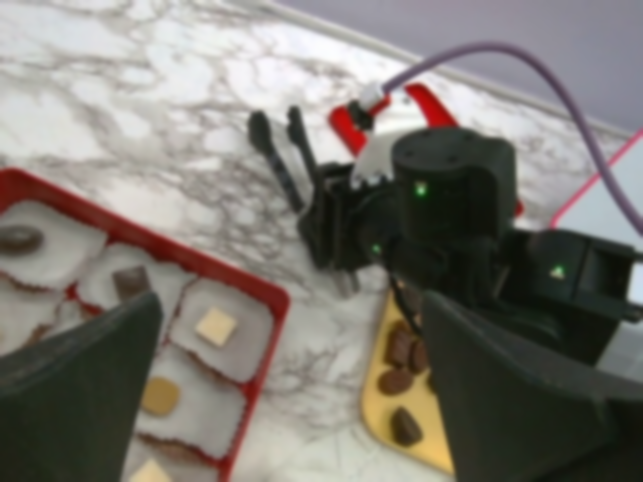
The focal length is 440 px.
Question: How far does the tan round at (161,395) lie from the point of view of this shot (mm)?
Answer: 333

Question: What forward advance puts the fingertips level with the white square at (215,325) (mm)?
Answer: 107

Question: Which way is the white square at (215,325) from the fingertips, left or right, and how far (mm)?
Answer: 73 to the left

